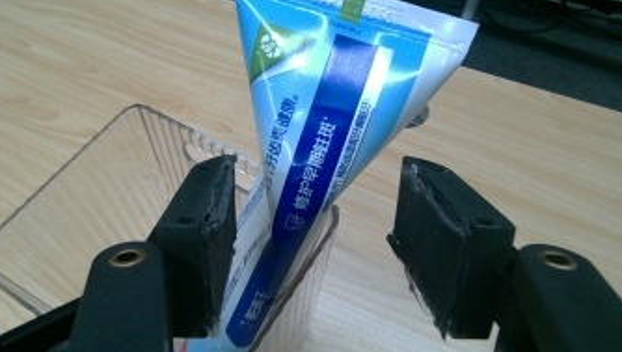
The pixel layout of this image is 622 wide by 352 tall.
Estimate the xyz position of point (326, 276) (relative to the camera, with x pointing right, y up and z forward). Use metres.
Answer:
(0.009, -0.063, 0.254)

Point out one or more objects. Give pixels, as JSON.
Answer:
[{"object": "clear plastic holder", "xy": [114, 196]}]

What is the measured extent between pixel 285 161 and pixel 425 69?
0.110ft

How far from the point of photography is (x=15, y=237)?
15.1 cm

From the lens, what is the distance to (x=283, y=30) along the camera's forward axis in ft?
0.275

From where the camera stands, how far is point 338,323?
0.775 ft

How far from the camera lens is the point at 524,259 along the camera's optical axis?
70 millimetres

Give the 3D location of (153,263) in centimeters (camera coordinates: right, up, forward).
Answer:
(-2.6, -1.5, 6.5)

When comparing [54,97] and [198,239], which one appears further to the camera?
[54,97]

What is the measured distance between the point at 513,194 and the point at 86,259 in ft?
0.907

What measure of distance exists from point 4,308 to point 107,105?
18.5cm

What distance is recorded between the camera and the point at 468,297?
77 millimetres

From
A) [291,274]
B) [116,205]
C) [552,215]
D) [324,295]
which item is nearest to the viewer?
[291,274]

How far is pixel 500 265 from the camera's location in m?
0.075

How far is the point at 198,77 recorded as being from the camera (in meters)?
0.376

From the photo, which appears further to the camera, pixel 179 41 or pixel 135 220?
pixel 179 41

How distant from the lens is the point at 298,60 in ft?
0.274

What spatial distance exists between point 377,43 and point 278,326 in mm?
97
